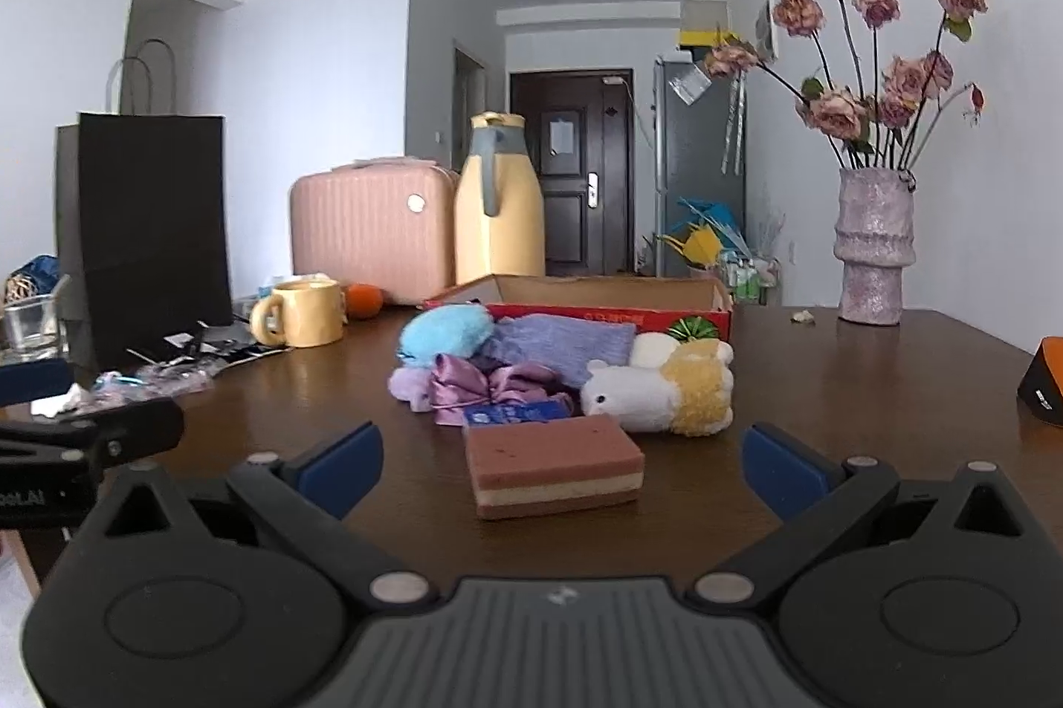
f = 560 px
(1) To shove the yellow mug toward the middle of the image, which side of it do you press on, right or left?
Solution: left
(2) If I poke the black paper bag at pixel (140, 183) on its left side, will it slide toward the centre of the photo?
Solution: yes
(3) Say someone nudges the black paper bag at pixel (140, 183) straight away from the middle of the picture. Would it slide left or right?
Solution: left
